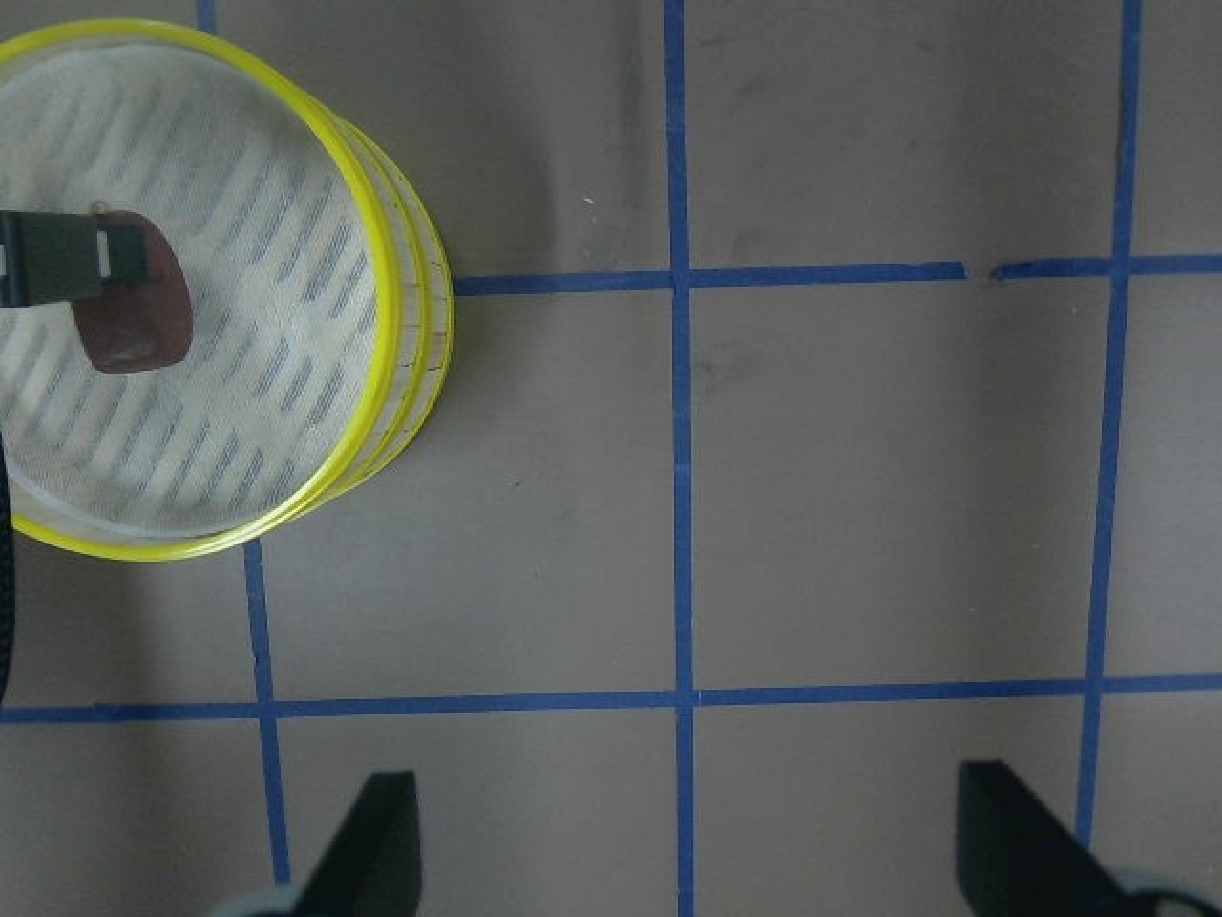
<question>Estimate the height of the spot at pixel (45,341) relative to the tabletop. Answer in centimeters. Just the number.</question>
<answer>8.7</answer>
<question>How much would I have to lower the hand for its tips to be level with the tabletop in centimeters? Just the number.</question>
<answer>33.4</answer>
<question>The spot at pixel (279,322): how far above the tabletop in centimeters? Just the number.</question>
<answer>8.7</answer>
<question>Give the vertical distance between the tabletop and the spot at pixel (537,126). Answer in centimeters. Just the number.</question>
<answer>0.0</answer>
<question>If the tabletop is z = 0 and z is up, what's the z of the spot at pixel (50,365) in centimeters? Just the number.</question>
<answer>8.7</answer>
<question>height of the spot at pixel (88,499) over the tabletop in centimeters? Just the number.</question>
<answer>9.0</answer>
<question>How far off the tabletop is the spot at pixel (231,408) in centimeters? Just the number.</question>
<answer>8.8</answer>
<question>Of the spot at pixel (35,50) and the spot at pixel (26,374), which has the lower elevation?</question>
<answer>spot at pixel (26,374)</answer>
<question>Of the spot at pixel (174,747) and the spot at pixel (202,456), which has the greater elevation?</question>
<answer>spot at pixel (202,456)</answer>
